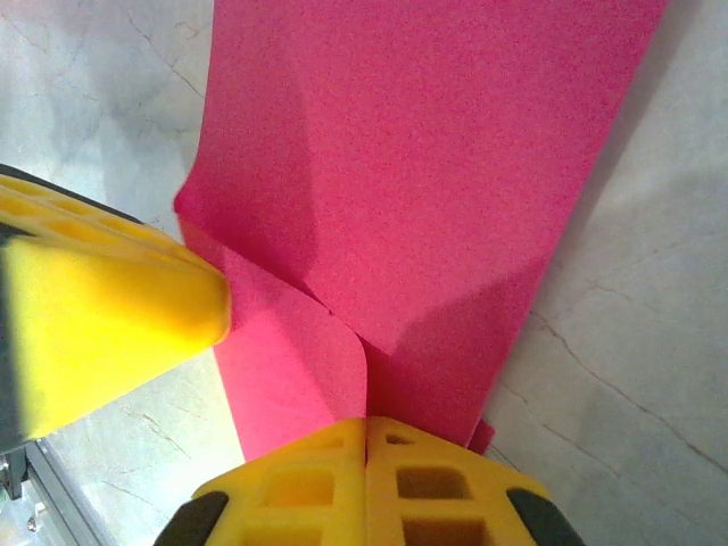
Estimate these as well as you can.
### How far does the camera sit from the surface at (356, 427)? Give it in cm. Number only.
8.4

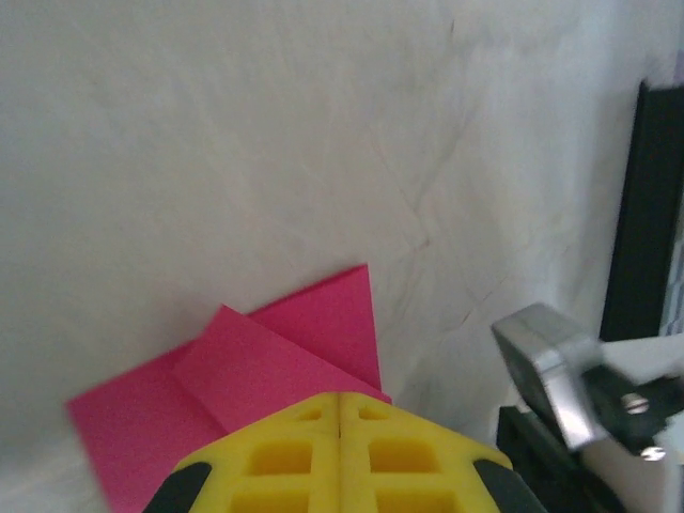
### How far does the camera sit from the surface at (301, 48)? Give it in cm. Number only.
12.1

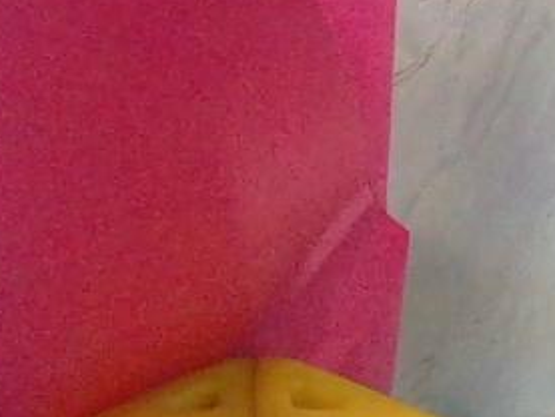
### How far does the camera sit from the surface at (155, 297)? Give it in cm. Number only.
7.9

